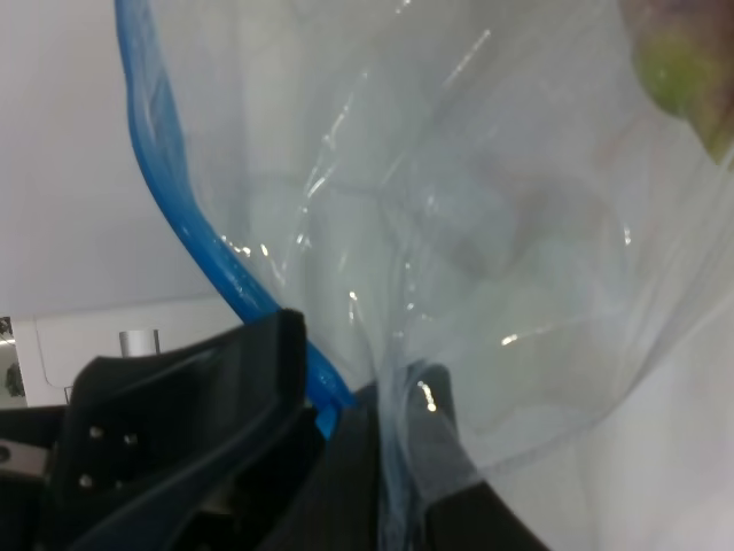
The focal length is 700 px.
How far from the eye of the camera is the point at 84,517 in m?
0.08

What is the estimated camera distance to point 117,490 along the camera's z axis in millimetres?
92

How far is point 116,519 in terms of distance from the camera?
0.09 metres

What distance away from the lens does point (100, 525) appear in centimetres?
8.6

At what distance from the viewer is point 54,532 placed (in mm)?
81

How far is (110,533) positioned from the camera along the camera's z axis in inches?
3.50
